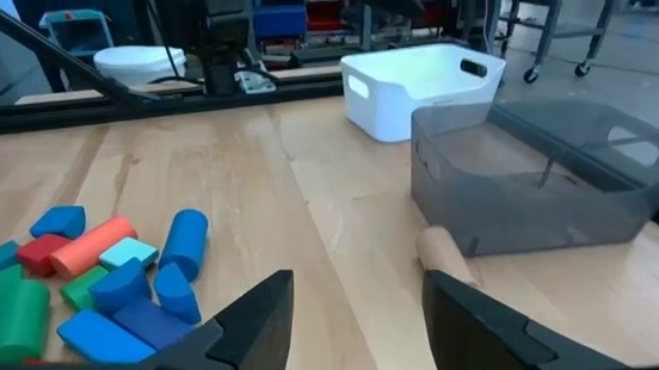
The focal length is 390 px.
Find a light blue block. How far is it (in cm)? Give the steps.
Location: (129, 248)
Edge pixels: (101, 254), (157, 252)
Size in the image = sqrt((157 - 101)^2 + (254 - 252)^2) = 56 px
Real size: about 4.5 cm
Distance from the camera = focal length * real size / size in the image = 390 * 4.5 / 56 = 31.3 cm
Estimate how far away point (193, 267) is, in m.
0.301
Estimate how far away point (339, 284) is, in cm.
30.3
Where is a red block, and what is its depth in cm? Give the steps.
Location: (34, 254)
Edge pixels: (30, 271), (49, 234)
Size in the image = sqrt((49 - 30)^2 + (271 - 234)^2) = 42 px
Real size: about 3.4 cm
Distance from the camera = focal length * real size / size in the image = 390 * 3.4 / 42 = 31.6 cm
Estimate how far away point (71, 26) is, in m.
2.147
